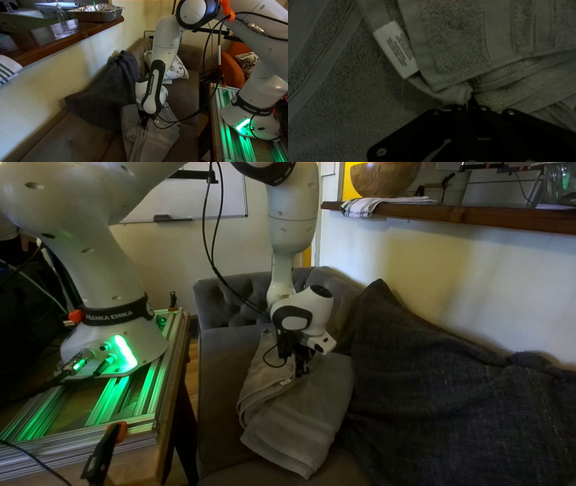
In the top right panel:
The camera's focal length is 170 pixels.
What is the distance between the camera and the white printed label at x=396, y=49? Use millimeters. approx. 148 mm
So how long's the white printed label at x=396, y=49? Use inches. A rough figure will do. approx. 2 in
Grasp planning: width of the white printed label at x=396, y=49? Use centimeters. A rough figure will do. approx. 2 cm
